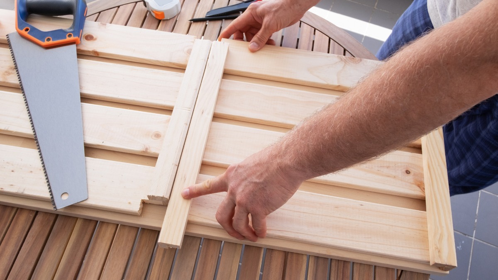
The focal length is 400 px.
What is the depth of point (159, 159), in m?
0.70
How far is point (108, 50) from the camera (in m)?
0.83
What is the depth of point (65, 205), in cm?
67.1
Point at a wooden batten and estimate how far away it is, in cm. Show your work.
Location: (194, 149)
Endpoints: (168, 246), (222, 42)
Span in pixels = √((222 − 168)² + (246 − 42)²) = 211 px
True span ≈ 37.5 cm
Depth = focal length × true span / span in pixels = 400 × 37.5 / 211 = 71.1 cm
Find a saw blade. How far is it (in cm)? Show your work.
Location: (53, 114)
Endpoints: (38, 46), (72, 203)
Span in pixels = √((72 − 38)² + (203 − 46)²) = 161 px
True span ≈ 29.7 cm
Depth = focal length × true span / span in pixels = 400 × 29.7 / 161 = 73.8 cm
